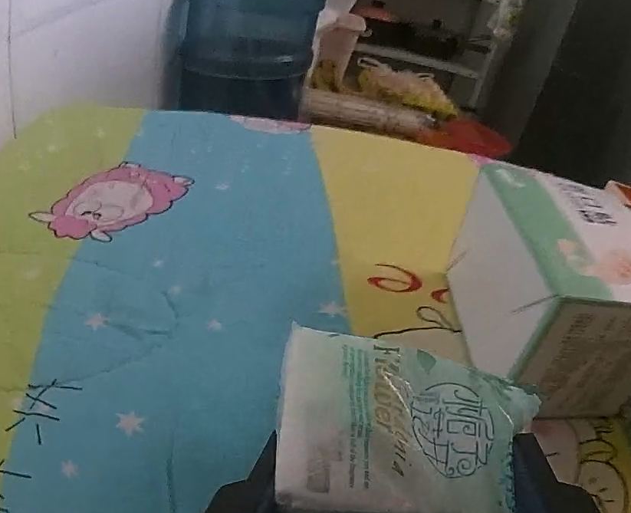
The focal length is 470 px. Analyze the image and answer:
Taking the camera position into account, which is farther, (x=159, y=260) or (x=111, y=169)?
(x=111, y=169)

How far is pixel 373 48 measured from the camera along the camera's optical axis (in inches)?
72.51

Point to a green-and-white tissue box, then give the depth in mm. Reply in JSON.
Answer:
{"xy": [563, 295], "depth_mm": 126}

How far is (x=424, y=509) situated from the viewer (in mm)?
92

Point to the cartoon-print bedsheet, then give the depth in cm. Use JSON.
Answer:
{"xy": [149, 287], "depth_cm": 19.6}

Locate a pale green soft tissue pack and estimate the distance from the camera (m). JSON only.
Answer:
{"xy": [398, 437], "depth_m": 0.099}

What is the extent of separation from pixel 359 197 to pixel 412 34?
180.6cm

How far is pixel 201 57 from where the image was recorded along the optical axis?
0.818 m

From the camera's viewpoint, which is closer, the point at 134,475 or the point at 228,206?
the point at 134,475

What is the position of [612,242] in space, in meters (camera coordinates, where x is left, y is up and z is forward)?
(-0.109, 0.008, 0.151)

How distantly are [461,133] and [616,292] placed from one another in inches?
45.07

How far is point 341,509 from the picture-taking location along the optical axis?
0.089 m

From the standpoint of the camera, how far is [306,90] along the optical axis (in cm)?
96.0

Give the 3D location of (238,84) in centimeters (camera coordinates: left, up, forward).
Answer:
(15.4, 32.5, 85.3)

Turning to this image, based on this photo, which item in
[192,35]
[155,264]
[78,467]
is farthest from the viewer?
[192,35]

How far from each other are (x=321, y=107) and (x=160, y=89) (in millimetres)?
326

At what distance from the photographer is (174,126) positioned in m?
0.329

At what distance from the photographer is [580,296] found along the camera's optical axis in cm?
12.6

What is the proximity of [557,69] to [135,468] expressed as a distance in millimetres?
1967

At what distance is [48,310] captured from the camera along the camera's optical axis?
0.583 feet

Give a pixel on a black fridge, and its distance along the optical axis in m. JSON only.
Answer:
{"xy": [609, 42], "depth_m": 1.512}

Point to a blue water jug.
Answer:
(248, 34)
